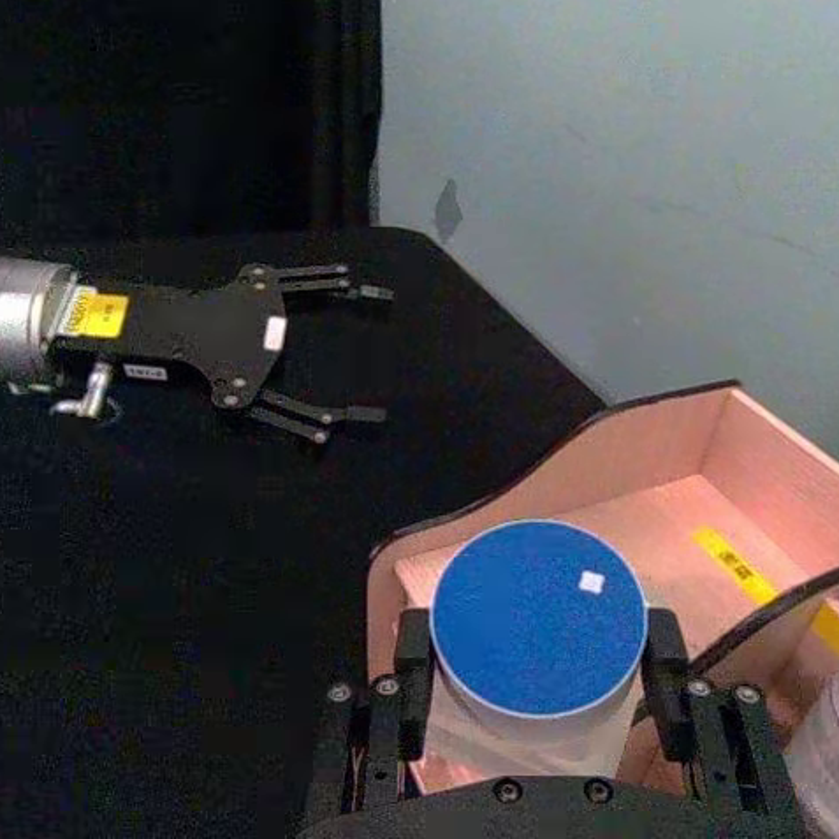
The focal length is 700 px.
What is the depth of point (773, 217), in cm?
40.2
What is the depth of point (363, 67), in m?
0.845
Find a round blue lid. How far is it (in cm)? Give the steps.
Location: (539, 609)
Edges: (431, 619), (646, 619)
Apparent size = 646 − 431 = 215 px
Actual size ≈ 4.6 cm
Depth = focal length × actual size ÷ apparent size = 700 × 4.6 ÷ 215 = 15.0 cm
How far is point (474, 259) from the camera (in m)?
0.747
